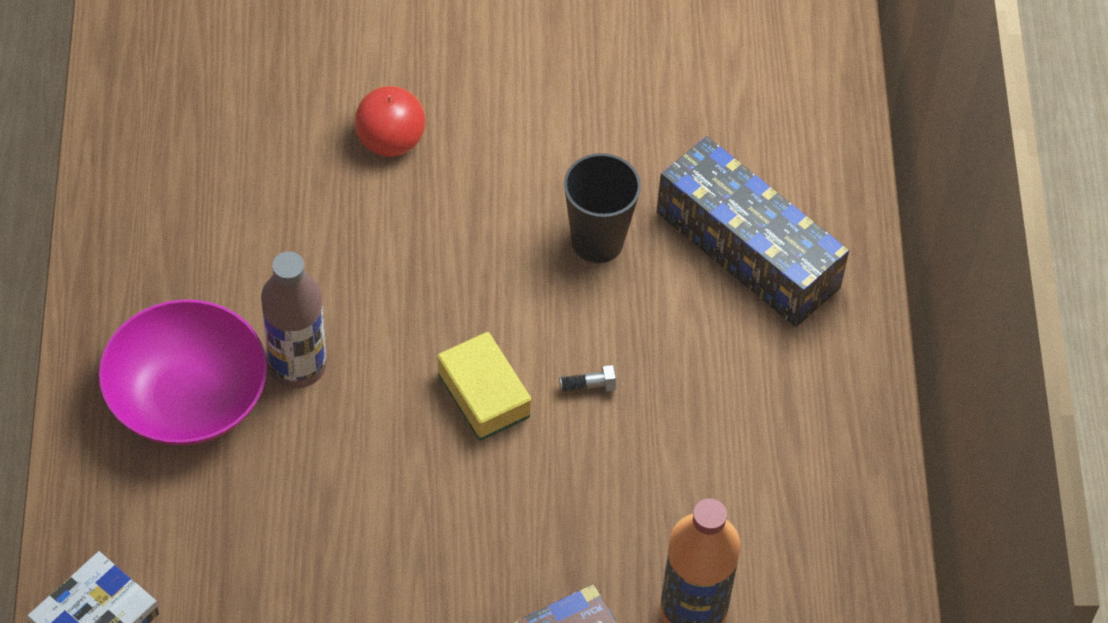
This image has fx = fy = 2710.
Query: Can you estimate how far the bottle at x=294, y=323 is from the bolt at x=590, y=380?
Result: 31 cm
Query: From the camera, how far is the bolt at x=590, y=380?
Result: 270 cm
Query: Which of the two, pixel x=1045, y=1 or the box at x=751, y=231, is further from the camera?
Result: Pixel x=1045, y=1
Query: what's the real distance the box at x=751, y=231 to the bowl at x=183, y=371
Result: 59 cm
